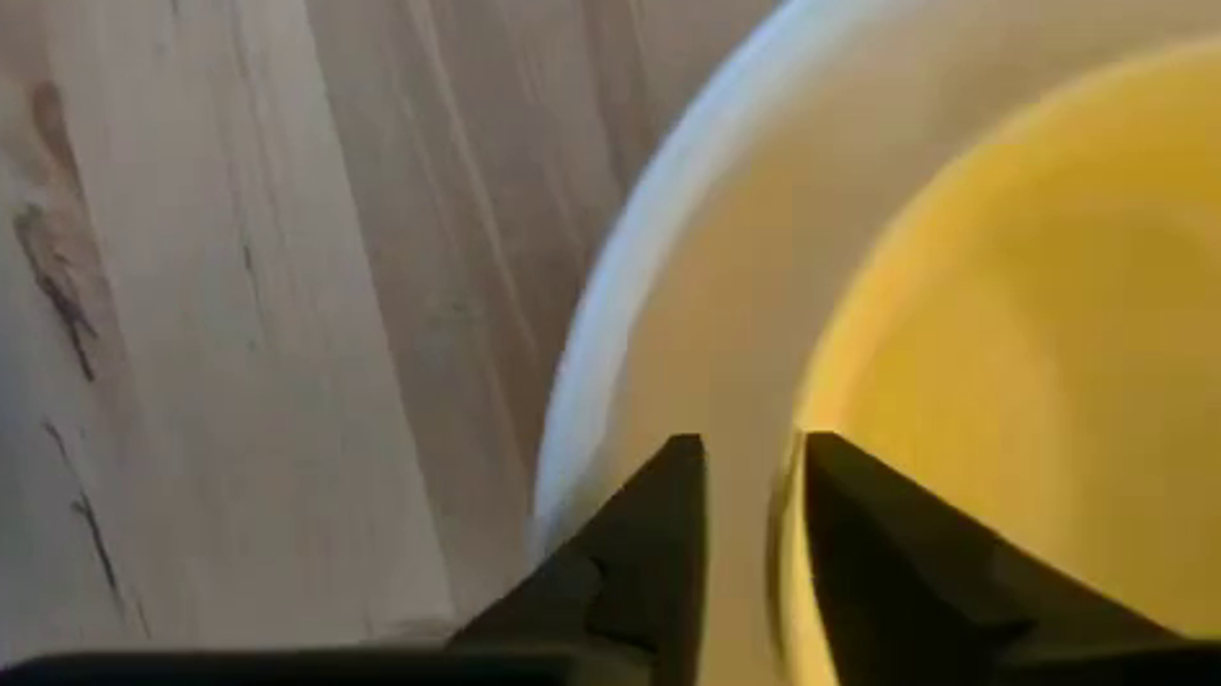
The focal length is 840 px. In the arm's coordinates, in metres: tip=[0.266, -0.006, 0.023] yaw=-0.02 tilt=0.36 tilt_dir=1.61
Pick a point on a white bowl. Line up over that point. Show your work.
White bowl: pixel (695, 297)
Spot straight below the gripper: (768, 469)
Error right in the picture ≈ -0.009 m
Error up in the picture ≈ 0.022 m
Picture right, in the arm's axes = (cos(yaw), sin(yaw)) = (cos(-0.02), sin(-0.02)) = (1.000, -0.020)
Picture up, in the arm's axes = (-sin(yaw), cos(yaw)) = (0.020, 1.000)
Move = error right × picture right + error up × picture up = -0.009 × (1.000, -0.020) + 0.022 × (0.020, 1.000) = (-0.009, 0.022) m
Target = tip + move = (0.266, -0.006) + (-0.009, 0.022) = (0.257, 0.016) m
Length of the move = √((-0.009)² + 0.022²) = 0.024 m
Lined up to begin with (within 0.02 m)? 0.024 ≥ 0.02, so no
